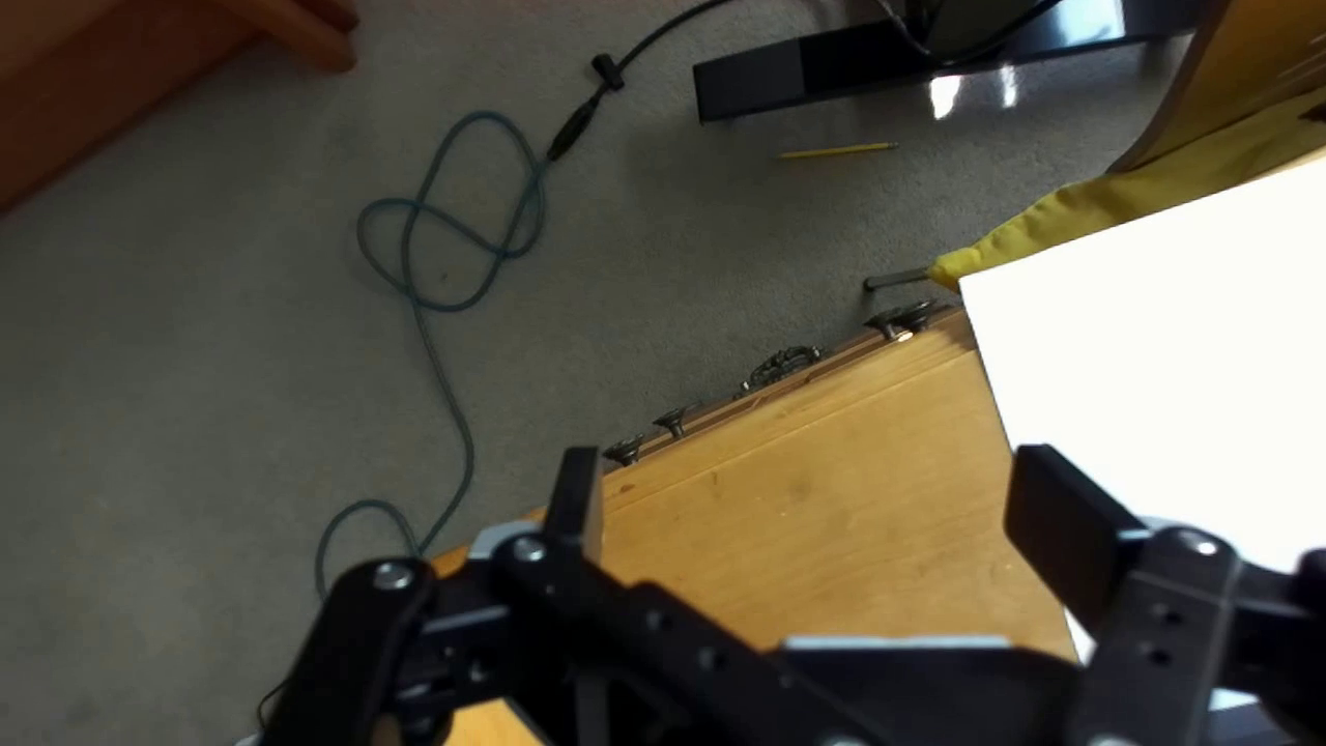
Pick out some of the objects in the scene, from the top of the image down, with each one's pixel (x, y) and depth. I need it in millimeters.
black rectangular base: [860, 58]; 950 mm
yellow fabric: [1221, 160]; 501 mm
teal cord: [525, 225]; 1183 mm
white paper sheet: [1176, 356]; 301 mm

